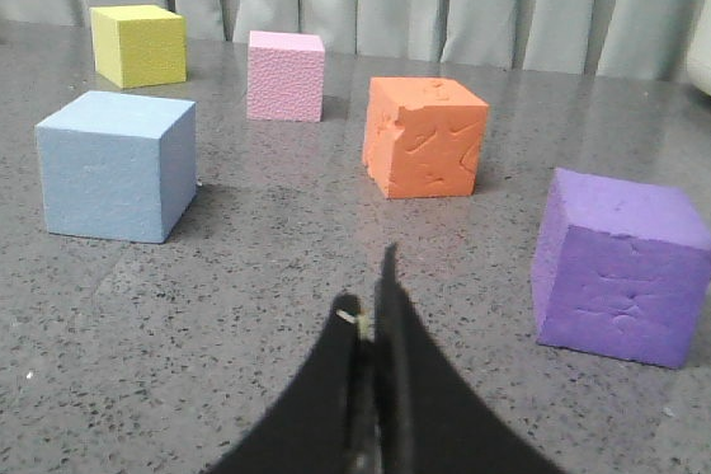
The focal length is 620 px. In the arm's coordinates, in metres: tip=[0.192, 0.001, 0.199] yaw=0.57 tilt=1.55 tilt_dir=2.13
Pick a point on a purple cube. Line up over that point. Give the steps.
Purple cube: at (625, 258)
Going straight down, the gripper lands: below the image
Gap right in the image ~ 0.104 m
Gap up in the image ~ 0.123 m
Image right, in the arm's axes = (cos(yaw), sin(yaw)) = (cos(0.57), sin(0.57)) = (0.842, 0.540)
Image up, in the arm's axes = (-sin(yaw), cos(yaw)) = (-0.540, 0.842)
Move = gap right * image right + gap up * image up = 0.104 * (0.842, 0.540) + 0.123 * (-0.540, 0.842) = (0.021, 0.160) m
New position = tip + move = (0.192, 0.001) + (0.021, 0.160) = (0.213, 0.161) m
Distance to move = sqrt(0.021**2 + 0.160**2) = 0.161 m
Lined up to begin with (within 0.02 m)? 0.161 >= 0.02, so no
